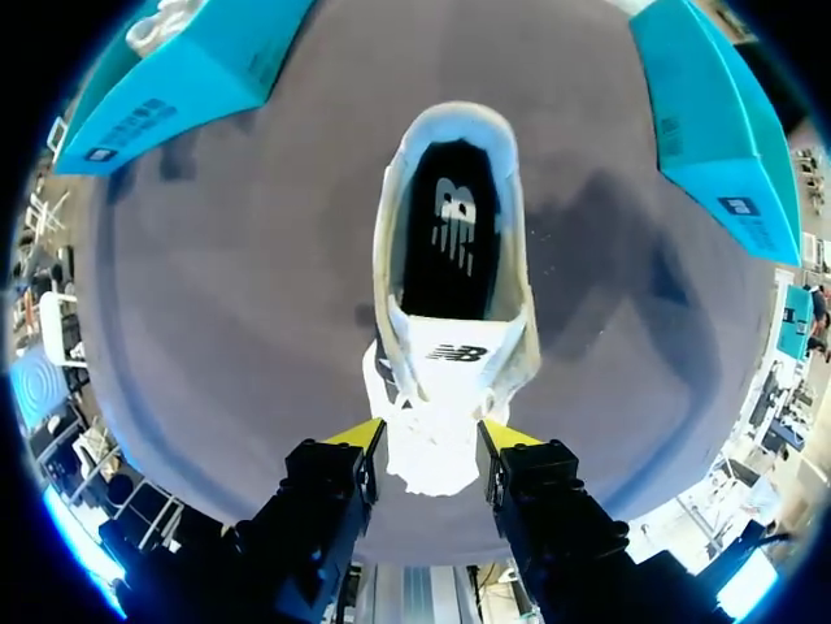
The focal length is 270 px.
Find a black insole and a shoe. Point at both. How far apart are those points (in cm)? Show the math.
Black insole: at (451, 260), depth ≈ 16.8 cm
Shoe: at (425, 286), depth ≈ 18.1 cm
Difference in the image plane ≈ 2.2 cm
Depth difference = 18.1 - 16.8 = 1.3 cm
Straight-line distance = √(difference in the image plane² + depth difference²) = √(2.2² + 1.3²) = 2.6 cm
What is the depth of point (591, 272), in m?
0.220
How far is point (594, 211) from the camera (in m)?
0.205
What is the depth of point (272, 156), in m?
0.174
